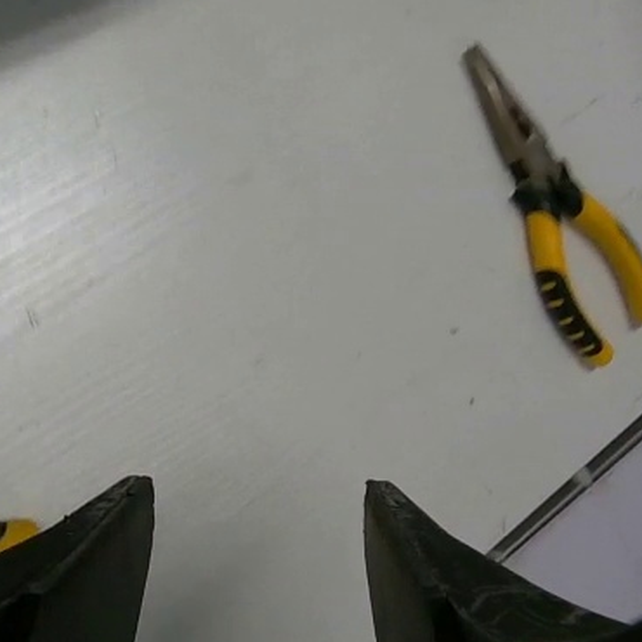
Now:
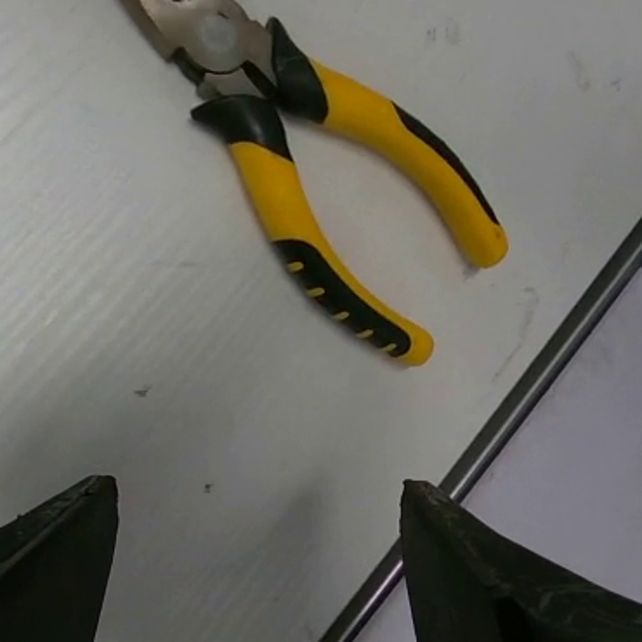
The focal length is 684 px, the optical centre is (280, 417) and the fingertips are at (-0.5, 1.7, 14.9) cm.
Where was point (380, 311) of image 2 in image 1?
[589, 324]
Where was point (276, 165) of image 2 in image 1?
[552, 228]
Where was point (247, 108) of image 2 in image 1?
[544, 197]
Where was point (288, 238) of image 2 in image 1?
[547, 269]
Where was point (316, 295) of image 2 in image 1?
[556, 306]
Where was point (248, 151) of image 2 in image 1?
[538, 216]
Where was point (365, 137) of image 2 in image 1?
[594, 230]
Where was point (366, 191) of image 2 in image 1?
[584, 264]
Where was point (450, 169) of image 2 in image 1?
[637, 257]
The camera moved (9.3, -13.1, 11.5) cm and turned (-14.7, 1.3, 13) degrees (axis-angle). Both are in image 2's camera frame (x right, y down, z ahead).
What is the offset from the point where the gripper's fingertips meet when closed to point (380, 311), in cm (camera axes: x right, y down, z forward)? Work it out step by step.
In image 1: (589, 324)
Lens distortion: small
With the camera's turn undone = (589, 324) rotated by (14.7, -1.3, -13) degrees = (544, 65)
Disparity in y = 65 − 311 = -246 px
Pixels from centre = 65 − 417 = -352 px
Depth = (focal length × move down − pixels from centre × move ahead) ÷ disparity = (684 × (-13.1) − (-352) × 11.5) ÷ (-246) = (-8960.4 − (-4048)) ÷ (-246) = -4912.4 ÷ (-246) = 20.0 cm
Right of the camera = (x − centre x) × depth ÷ focal length = (380 − 280) × 20.0 ÷ 684 = 2.9 cm
Down from the camera = (y − centre y) × depth ÷ focal length = (311 − 417) × 20.0 ÷ 684 = -3.1 cm
Offset = (right, down, depth) − fingertips = (2.9, -3.1, 20.0) − (-0.5, 1.7, 14.9) = (3.4, -4.8, 5.1) cm
If I closed now, would that point be between the fingertips? no
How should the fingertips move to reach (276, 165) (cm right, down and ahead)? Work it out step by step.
In image 1: (552, 228)
Lens distortion: small
With the camera's turn undone = (552, 228) rotated by (14.7, -1.3, -13) degrees = (491, -41)
Disparity in x = 491 − 276 = 215 px
Pixels from centre = 491 − 280 = 211 px
Depth = (focal length × move right − pixels from centre × move ahead) ÷ disparity = (684 × 9.3 − 211 × 11.5) ÷ 215 = (6361.2 − 2426.5) ÷ 215 = 3934.7 ÷ 215 = 18.3 cm
Right of the camera = (x − centre x) × depth ÷ focal length = (276 − 280) × 18.3 ÷ 684 = -0.1 cm
Down from the camera = (y − centre y) × depth ÷ focal length = (165 − 417) × 18.3 ÷ 684 = -6.7 cm
Offset = (right, down, depth) − fingertips = (-0.1, -6.7, 18.3) − (-0.5, 1.7, 14.9) = (0.4, -8.4, 3.4) cm
If I closed now, would that point be between the fingertips? no
